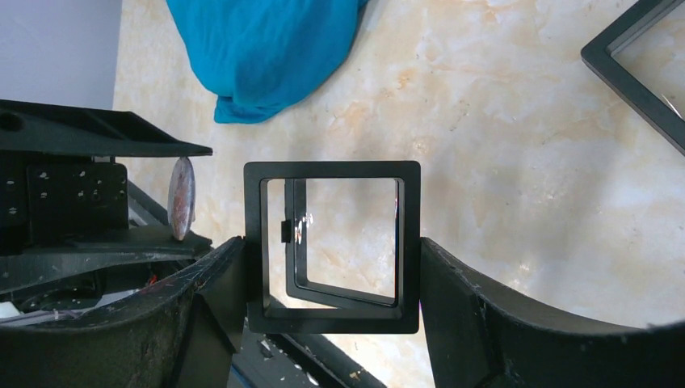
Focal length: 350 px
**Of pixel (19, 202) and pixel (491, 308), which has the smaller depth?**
pixel (491, 308)

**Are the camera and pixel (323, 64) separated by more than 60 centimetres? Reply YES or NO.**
NO

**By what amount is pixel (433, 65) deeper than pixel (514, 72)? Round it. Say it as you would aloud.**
three centimetres

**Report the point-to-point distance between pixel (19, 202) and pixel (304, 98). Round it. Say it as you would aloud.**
twenty centimetres

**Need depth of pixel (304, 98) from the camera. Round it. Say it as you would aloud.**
thirty centimetres

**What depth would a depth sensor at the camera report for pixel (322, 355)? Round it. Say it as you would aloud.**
thirty centimetres

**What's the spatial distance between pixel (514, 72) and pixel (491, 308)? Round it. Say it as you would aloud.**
sixteen centimetres

